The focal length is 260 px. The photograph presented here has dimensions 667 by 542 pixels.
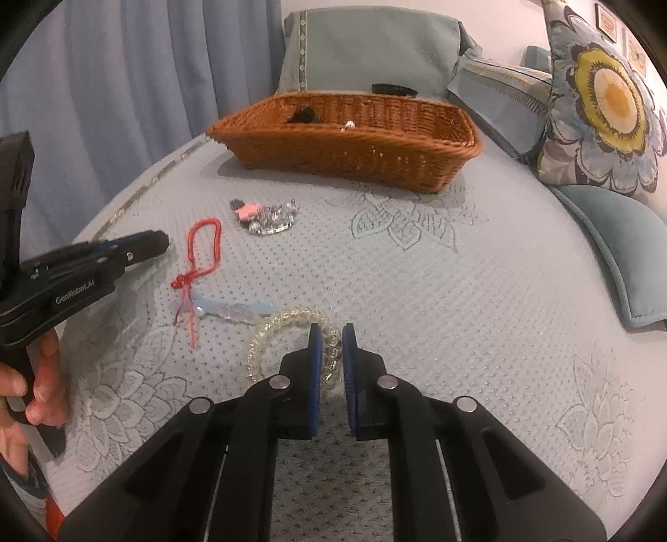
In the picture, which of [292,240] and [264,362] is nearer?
[264,362]

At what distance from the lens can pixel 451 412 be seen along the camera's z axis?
0.201 ft

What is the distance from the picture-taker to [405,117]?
303 mm

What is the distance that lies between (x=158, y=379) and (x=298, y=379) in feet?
0.347

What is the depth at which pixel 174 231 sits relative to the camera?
212 millimetres

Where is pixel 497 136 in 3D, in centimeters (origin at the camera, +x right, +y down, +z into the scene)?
(37.4, -30.4, 43.5)

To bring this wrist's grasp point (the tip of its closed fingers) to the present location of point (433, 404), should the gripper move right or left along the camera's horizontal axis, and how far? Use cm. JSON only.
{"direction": "right", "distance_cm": 3.0}

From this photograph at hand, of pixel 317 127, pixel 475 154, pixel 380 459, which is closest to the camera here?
pixel 380 459

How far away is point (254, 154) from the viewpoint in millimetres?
255

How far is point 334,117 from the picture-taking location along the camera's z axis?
336mm

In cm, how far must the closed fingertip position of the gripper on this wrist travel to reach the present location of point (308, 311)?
2.4

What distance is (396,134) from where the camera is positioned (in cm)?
17.9

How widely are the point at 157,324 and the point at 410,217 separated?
0.691 feet

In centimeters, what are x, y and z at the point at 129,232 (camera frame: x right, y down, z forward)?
(-23.1, -4.5, 22.4)

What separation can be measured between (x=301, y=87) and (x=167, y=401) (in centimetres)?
119.8

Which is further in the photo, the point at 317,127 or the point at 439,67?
the point at 439,67

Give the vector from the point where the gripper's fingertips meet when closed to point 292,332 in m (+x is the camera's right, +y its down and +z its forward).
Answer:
(-0.022, -0.003, 0.006)

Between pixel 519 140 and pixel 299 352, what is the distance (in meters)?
0.553

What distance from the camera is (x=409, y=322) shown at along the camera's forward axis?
14.0 centimetres

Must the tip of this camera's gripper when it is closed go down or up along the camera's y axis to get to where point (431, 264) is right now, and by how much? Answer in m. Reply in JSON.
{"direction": "up", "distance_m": 0.041}

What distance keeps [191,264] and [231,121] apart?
20.5cm

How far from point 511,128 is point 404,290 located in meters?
0.517

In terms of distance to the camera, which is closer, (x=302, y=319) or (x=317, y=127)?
(x=302, y=319)

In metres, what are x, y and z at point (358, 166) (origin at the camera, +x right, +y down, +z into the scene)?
(0.025, -0.099, 0.228)

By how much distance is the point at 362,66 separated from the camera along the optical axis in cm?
82.4

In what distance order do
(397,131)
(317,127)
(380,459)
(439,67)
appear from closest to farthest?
(380,459), (317,127), (397,131), (439,67)

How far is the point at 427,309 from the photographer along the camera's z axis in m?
0.144
